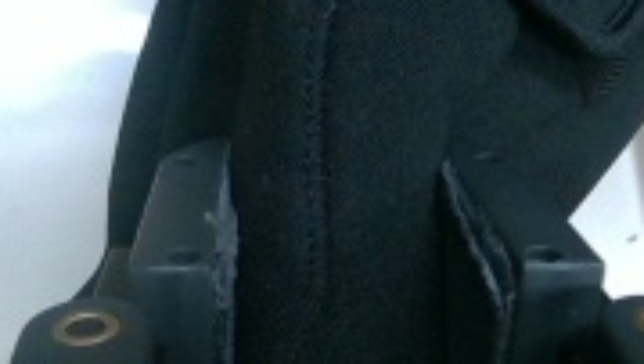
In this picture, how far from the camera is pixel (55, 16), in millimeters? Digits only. 178
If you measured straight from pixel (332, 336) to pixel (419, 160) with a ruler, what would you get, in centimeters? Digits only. 2.3
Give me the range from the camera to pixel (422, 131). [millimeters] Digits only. 93
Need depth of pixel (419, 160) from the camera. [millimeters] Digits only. 93
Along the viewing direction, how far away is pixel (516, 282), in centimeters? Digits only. 7.6
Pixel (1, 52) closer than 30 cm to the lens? yes
